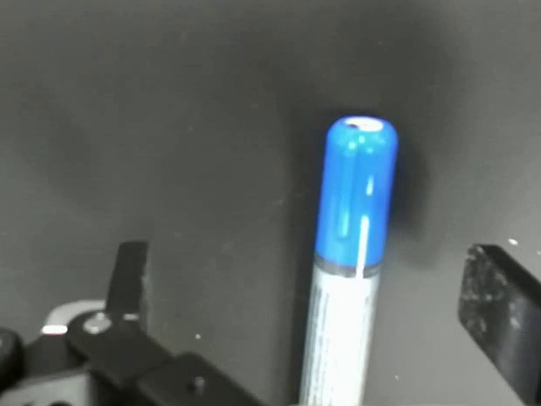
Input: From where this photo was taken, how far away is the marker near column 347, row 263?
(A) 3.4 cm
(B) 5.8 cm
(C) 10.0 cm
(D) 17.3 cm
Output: D
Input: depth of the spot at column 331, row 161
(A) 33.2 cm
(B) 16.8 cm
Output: B
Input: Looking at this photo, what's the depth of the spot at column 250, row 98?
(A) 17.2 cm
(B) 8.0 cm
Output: A
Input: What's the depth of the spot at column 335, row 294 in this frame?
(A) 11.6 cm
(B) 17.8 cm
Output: B
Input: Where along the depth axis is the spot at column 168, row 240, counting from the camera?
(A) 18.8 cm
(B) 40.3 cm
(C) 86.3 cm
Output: A
